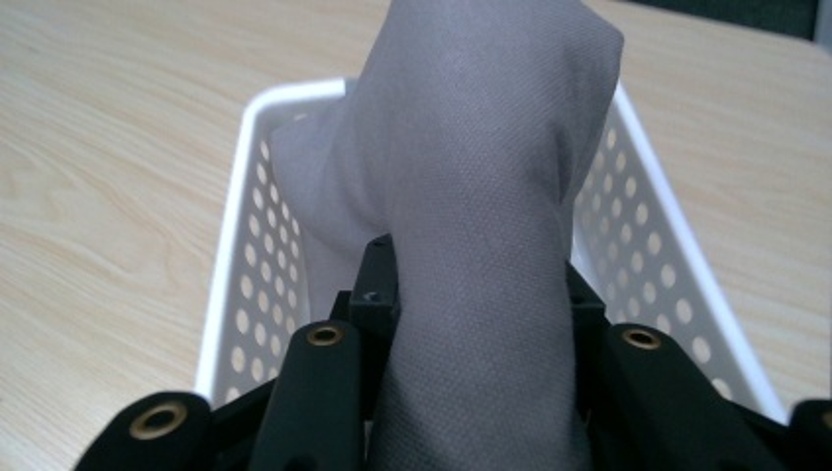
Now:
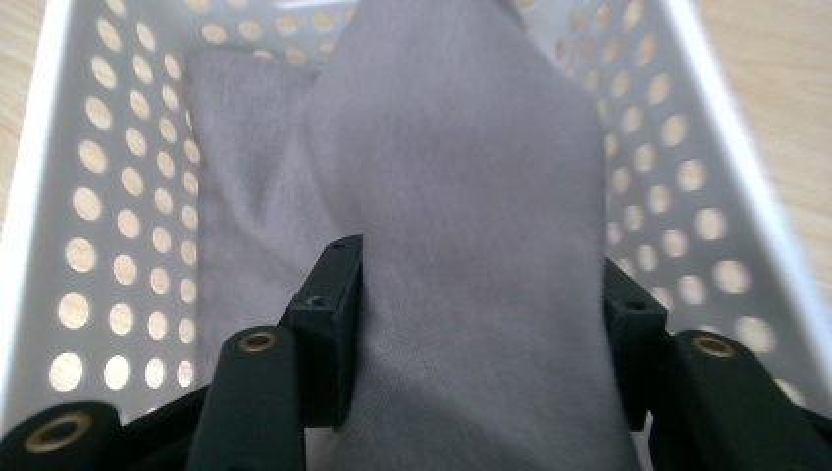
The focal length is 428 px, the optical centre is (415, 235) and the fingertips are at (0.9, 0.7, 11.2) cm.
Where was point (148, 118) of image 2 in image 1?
[276, 228]
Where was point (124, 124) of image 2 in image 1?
[264, 233]
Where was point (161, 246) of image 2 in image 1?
[277, 318]
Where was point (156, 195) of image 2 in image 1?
[276, 281]
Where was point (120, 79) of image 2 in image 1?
[265, 202]
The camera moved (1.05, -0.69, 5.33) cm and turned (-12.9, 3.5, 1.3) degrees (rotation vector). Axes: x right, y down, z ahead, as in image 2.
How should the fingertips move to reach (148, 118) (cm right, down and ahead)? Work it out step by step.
Same point in image 1: (276, 228)
Lens distortion: small
With the camera's turn undone = (276, 228) rotated by (12.9, -3.5, -1.3) degrees = (241, 132)
Shift in x = 241 - 148 = 93 px
Pixels from centre = 241 - 415 = -174 px
Depth = (focal length * move right - pixels from centre * move ahead) / shift = (428 * 1.05 - (-174) * 5.33) / 93 = (449.4 - (-927.42)) / 93 = 1376.82 / 93 = 14.8 cm
Right of the camera = (x - centre x) * depth / focal length = (148 - 415) * 14.8 / 428 = -9.2 cm
Down from the camera = (y - centre y) * depth / focal length = (118 - 235) * 14.8 / 428 = -4.0 cm
Offset = (right, down, depth) - fingertips = (-9.2, -4.0, 14.8) - (0.9, 0.7, 11.2) = (-10.1, -4.7, 3.6) cm
Between the fingers? no
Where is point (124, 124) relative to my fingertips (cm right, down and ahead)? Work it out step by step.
Same point in image 1: (264, 233)
Lens distortion: small
With the camera's turn undone = (264, 233) rotated by (12.9, -3.5, -1.3) degrees = (228, 138)
Shift in x = 228 - 124 = 104 px
Pixels from centre = 228 - 415 = -187 px
Depth = (focal length * move right - pixels from centre * move ahead) / shift = (428 * 1.05 - (-187) * 5.33) / 104 = (449.4 - (-996.71)) / 104 = 1446.11 / 104 = 13.9 cm
Right of the camera = (x - centre x) * depth / focal length = (124 - 415) * 13.9 / 428 = -9.5 cm
Down from the camera = (y - centre y) * depth / focal length = (124 - 235) * 13.9 / 428 = -3.6 cm
Offset = (right, down, depth) - fingertips = (-9.5, -3.6, 13.9) - (0.9, 0.7, 11.2) = (-10.4, -4.3, 2.7) cm
Between the fingers? no
